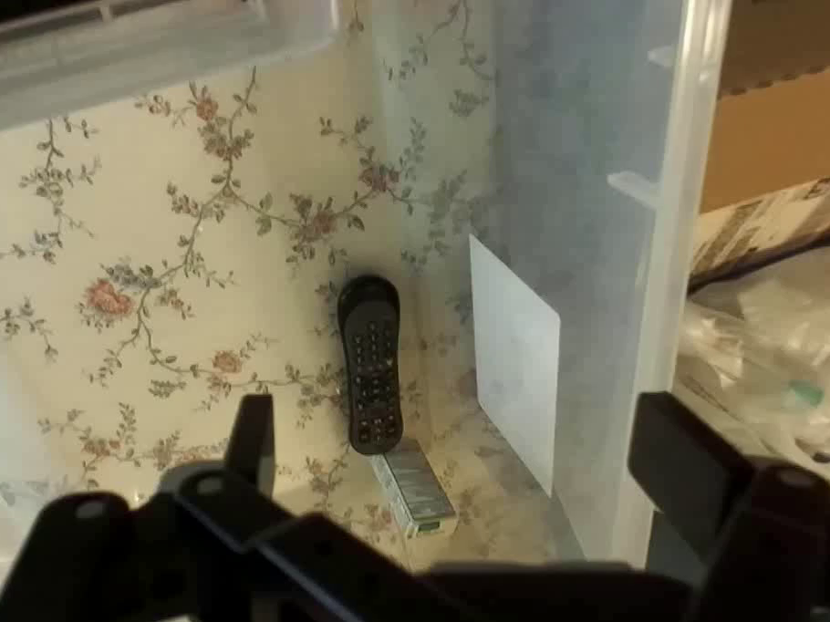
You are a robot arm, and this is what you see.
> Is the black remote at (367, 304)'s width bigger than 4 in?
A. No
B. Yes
A
